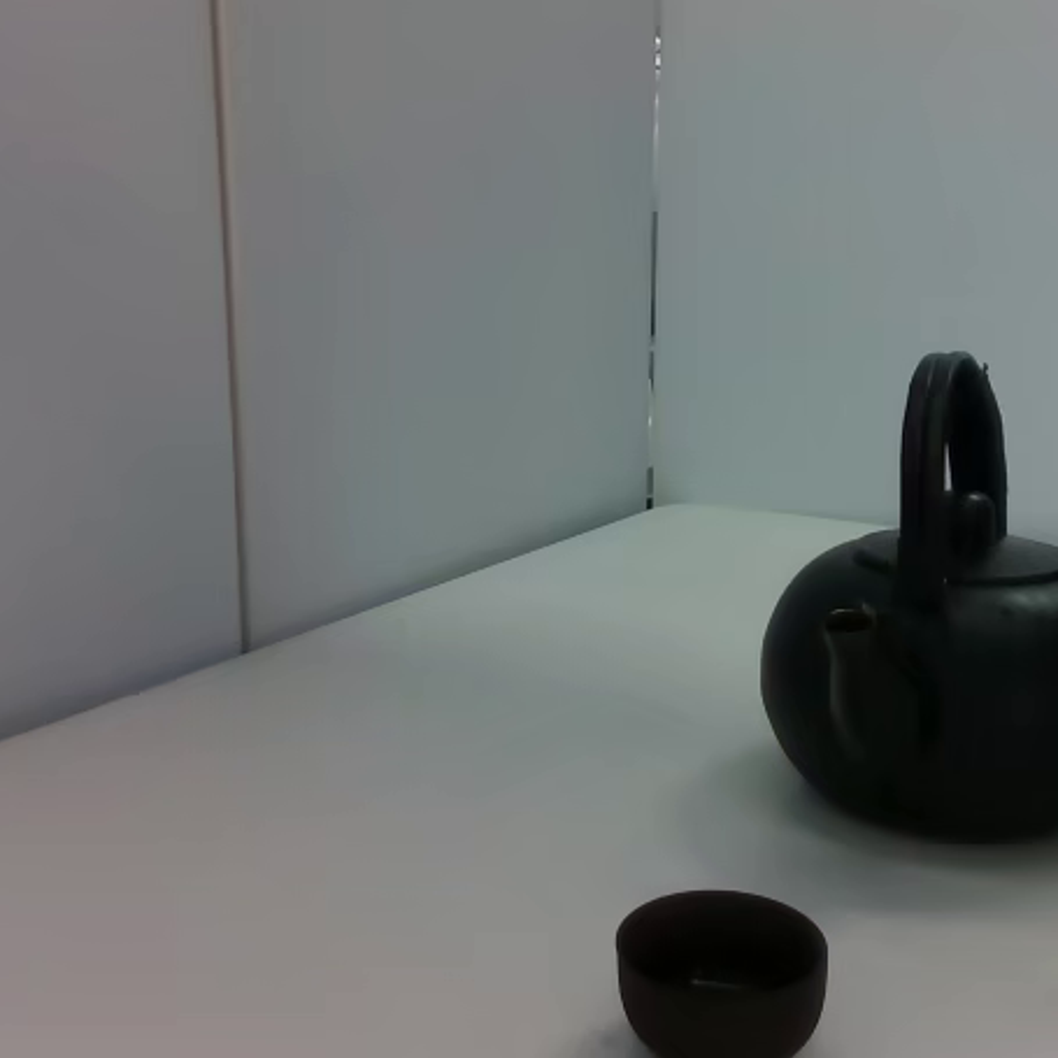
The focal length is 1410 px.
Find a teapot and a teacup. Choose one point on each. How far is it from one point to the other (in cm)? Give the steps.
Teapot: at (966, 691), depth ≈ 42.8 cm
Teacup: at (721, 970), depth ≈ 35.9 cm
Gap in the image plane ≈ 10.0 cm
Depth gap = 42.8 - 35.9 = 6.9 cm
Distance = sqrt(gap in the image plane^2 + depth gap^2) = sqrt(10.0^2 + 6.9^2) = 12.1 cm
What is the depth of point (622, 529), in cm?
93.5
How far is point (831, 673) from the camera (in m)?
0.412
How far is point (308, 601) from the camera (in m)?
0.704
